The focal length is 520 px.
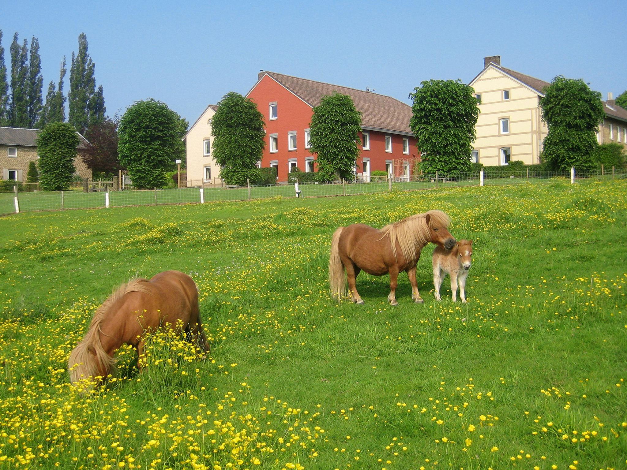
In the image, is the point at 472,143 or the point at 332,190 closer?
the point at 332,190

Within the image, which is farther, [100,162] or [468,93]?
[100,162]

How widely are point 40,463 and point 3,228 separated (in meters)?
22.5

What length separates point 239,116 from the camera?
4531 cm

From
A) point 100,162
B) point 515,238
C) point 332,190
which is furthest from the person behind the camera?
point 100,162

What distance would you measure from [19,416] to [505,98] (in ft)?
191

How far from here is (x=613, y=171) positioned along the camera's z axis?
32219 millimetres

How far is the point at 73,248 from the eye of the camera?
17.8 m

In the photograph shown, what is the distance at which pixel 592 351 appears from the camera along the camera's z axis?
263 inches

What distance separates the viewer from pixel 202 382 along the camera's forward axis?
6895mm

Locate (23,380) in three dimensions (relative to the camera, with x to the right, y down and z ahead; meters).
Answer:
(-3.78, 1.89, 6.76)

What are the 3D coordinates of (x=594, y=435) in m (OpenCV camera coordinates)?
(2.47, 1.77, 4.55)

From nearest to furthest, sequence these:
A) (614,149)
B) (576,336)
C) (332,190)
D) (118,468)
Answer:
(118,468) < (576,336) < (332,190) < (614,149)

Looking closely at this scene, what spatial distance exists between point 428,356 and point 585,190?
1926cm

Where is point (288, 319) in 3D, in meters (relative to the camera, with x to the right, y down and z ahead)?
(-0.45, 1.54, 9.48)

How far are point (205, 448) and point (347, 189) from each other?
97.8ft

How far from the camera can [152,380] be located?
6391 millimetres

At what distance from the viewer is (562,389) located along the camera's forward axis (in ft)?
18.7

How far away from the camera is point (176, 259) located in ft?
51.8

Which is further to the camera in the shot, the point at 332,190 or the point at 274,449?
the point at 332,190

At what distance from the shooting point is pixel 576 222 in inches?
572

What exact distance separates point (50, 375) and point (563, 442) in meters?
6.51

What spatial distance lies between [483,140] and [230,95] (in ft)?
95.5
